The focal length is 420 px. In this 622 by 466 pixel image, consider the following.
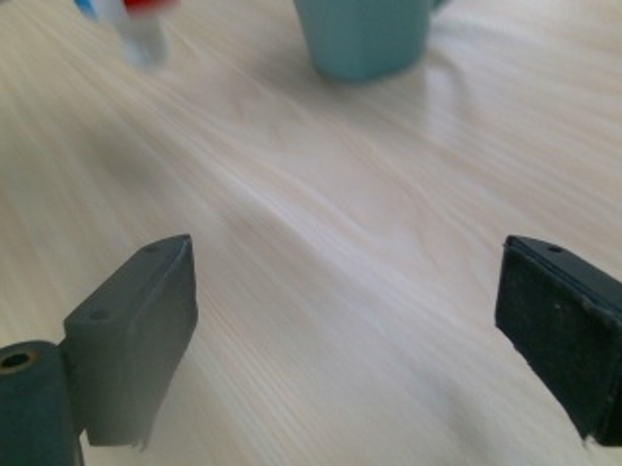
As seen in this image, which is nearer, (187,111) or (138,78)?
(187,111)

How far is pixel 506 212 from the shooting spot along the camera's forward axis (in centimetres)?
18.1

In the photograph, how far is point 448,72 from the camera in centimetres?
24.0

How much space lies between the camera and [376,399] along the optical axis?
0.147 m

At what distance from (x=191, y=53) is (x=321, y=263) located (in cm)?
20.5

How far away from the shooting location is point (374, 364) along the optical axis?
0.154 meters

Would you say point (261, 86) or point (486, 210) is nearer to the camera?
point (486, 210)

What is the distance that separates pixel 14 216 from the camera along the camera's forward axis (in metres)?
0.234

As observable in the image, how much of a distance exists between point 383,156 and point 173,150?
0.119 metres

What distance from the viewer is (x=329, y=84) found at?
252 mm

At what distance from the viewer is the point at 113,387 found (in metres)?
0.066

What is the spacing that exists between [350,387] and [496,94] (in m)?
0.171

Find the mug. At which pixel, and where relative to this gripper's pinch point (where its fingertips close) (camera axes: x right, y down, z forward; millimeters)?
[366, 33], offset (20, -111, 108)

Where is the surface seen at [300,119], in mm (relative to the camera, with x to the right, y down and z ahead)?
(-6, -64, 238)

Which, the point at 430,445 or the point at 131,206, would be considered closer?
the point at 430,445

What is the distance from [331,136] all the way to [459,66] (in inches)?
3.46

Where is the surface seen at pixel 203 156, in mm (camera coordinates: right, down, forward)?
(-60, -43, 235)

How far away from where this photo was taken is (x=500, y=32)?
0.832 feet
